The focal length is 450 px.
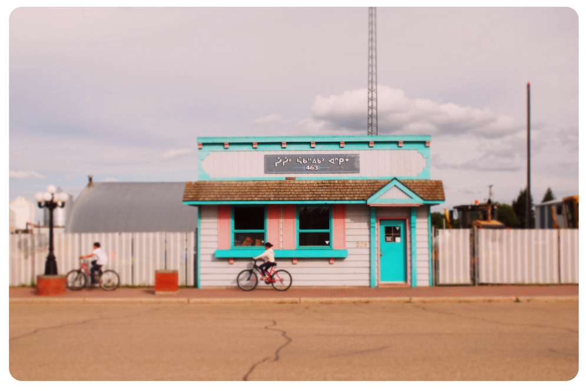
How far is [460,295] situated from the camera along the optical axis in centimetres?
1302

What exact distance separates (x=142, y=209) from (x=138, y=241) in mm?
14745

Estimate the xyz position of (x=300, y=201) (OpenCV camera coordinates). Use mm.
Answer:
(226, 198, 14539)

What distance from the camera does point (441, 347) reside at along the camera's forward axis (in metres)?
7.17

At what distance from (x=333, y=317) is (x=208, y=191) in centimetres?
663

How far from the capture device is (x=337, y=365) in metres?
6.27

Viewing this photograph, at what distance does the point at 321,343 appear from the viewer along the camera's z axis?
7543 mm

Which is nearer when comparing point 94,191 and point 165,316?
point 165,316

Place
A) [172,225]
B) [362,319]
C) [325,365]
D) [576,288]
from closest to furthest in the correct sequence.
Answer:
1. [325,365]
2. [362,319]
3. [576,288]
4. [172,225]

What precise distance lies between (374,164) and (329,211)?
2212mm

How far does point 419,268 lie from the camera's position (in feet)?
49.2

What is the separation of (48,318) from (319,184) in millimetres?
8501

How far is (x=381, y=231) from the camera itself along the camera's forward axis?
49.7 feet

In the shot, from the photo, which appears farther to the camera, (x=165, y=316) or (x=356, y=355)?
(x=165, y=316)

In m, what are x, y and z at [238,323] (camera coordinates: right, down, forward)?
(-1.14, 2.66, 9.44)

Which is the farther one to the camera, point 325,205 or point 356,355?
point 325,205

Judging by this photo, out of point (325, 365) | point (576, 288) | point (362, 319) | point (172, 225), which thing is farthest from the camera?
point (172, 225)

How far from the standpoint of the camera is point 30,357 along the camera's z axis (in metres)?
6.84

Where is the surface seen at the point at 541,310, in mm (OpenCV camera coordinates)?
(6032, 2794, 11031)

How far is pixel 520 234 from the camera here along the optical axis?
50.9 ft

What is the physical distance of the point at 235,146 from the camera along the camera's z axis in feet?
50.6

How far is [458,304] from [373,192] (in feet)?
14.1

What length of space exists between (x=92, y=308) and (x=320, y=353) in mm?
7350
